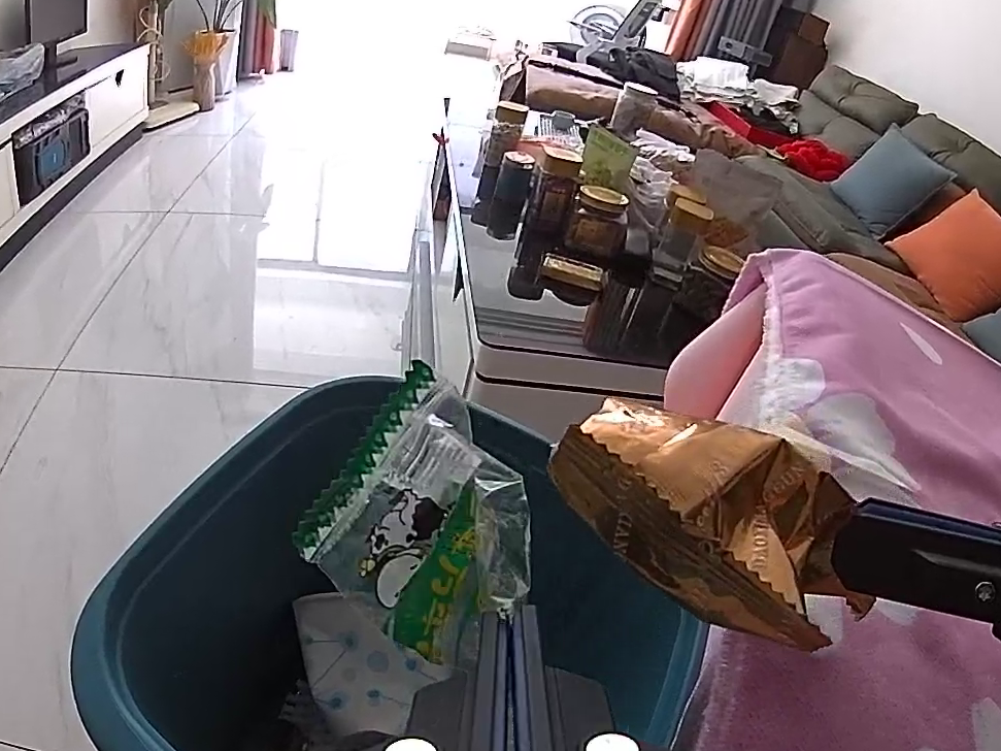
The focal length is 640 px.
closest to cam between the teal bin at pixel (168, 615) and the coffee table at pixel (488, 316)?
the teal bin
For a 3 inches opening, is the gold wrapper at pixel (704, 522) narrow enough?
yes
